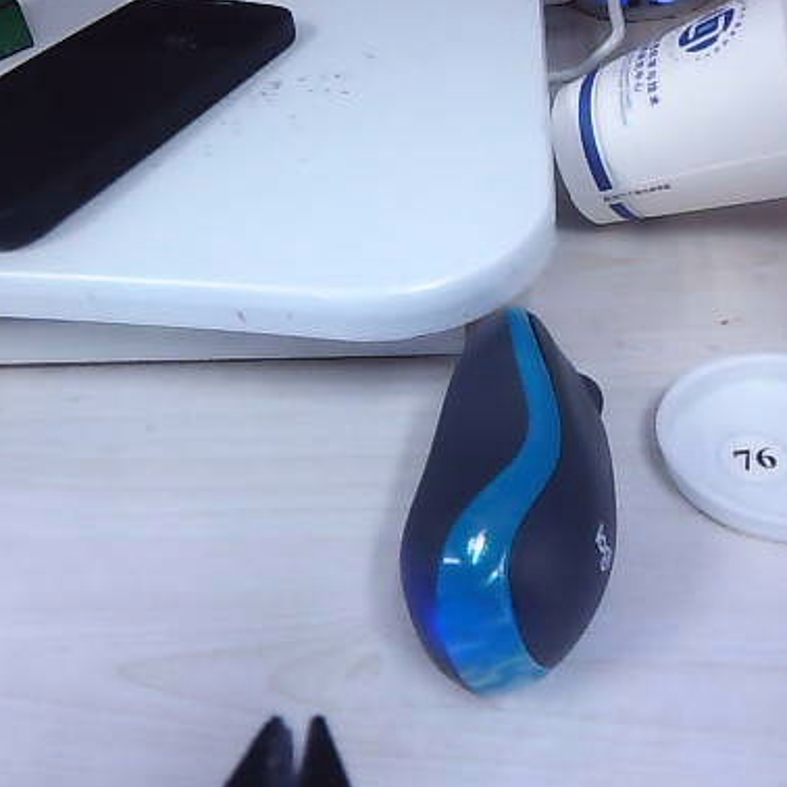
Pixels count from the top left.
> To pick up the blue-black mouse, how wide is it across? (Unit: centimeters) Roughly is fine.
I'd put it at 5 centimeters.
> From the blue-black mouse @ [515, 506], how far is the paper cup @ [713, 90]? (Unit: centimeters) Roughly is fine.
I get 16 centimeters.
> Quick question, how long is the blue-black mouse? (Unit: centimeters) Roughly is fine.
My estimate is 8 centimeters.
